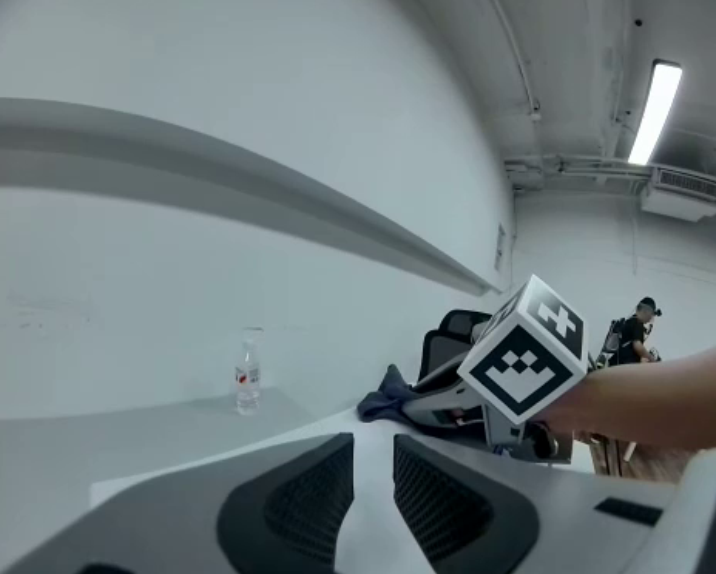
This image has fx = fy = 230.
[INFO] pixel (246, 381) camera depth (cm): 58.2
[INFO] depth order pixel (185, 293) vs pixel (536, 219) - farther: pixel (536, 219)
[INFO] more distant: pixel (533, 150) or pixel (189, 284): pixel (533, 150)
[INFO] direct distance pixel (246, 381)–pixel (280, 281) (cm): 37.1
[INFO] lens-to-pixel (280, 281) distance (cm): 82.5
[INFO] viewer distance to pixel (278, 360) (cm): 82.0
